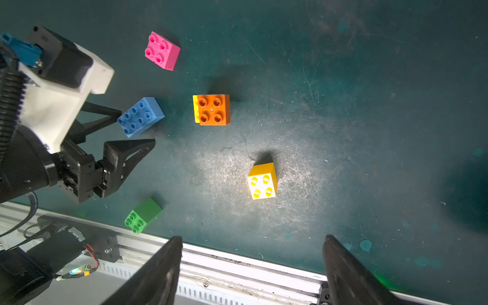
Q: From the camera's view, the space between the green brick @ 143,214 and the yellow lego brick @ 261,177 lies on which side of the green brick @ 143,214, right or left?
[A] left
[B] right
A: B
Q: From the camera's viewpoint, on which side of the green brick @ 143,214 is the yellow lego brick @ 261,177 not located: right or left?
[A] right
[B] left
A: B
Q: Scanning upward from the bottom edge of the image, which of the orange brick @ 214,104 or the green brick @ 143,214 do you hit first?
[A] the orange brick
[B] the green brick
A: B
